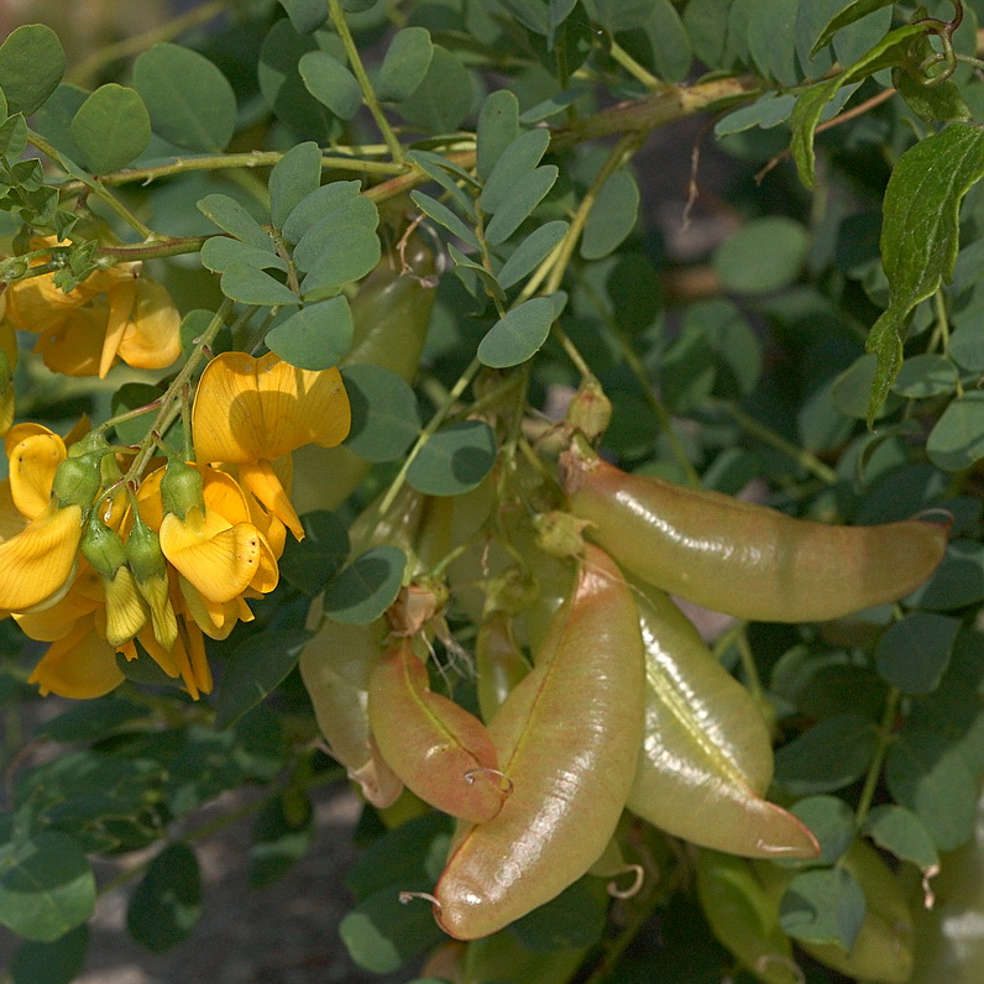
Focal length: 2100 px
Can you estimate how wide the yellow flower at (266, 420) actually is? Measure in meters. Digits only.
0.023
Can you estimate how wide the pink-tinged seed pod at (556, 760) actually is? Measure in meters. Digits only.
0.023
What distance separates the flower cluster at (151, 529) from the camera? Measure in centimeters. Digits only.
30.3
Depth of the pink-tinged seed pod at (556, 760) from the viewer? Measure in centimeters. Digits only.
33.2
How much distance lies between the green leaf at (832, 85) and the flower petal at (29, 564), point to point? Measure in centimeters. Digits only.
13.2
